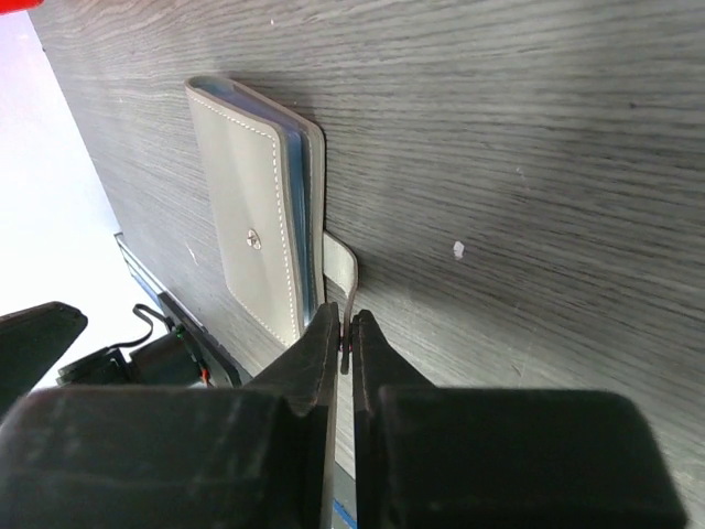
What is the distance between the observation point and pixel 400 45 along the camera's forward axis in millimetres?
105

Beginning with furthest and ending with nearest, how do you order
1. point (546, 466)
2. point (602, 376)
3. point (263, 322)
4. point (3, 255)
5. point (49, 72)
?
point (3, 255) → point (49, 72) → point (263, 322) → point (602, 376) → point (546, 466)

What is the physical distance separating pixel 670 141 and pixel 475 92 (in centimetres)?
3.9

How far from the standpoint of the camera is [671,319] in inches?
3.22

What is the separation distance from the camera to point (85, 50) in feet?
1.118

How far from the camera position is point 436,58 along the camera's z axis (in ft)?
0.323

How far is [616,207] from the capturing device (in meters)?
0.081

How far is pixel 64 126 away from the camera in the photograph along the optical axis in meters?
0.582

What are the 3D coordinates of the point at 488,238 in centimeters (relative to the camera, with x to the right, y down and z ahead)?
(3.4, -0.6, 10.8)

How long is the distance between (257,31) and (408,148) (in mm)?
76

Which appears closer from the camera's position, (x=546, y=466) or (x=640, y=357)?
(x=546, y=466)

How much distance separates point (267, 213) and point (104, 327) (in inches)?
26.95

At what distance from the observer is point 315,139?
141 mm

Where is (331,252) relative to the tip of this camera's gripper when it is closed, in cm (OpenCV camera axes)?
(-0.6, -2.2, 1.9)

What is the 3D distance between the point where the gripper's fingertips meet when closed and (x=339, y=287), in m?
0.027

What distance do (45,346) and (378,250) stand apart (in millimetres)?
135

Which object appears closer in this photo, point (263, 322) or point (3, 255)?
point (263, 322)

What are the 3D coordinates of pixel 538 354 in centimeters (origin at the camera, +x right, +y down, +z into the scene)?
(4.8, 2.3, 11.1)

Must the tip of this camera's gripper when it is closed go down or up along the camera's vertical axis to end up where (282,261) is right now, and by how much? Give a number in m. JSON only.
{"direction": "up", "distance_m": 0.019}

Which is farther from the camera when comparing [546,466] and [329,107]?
[329,107]

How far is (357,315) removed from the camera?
13.1 centimetres

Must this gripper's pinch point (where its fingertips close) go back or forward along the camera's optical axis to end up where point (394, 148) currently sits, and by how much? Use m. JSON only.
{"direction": "back", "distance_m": 0.028}

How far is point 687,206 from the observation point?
7.2 centimetres

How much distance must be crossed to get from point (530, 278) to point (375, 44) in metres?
0.071

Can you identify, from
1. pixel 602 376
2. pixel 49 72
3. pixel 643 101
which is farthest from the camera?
pixel 49 72

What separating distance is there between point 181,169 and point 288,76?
0.161m

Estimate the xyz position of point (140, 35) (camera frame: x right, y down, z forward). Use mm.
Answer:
(-119, -127, 237)
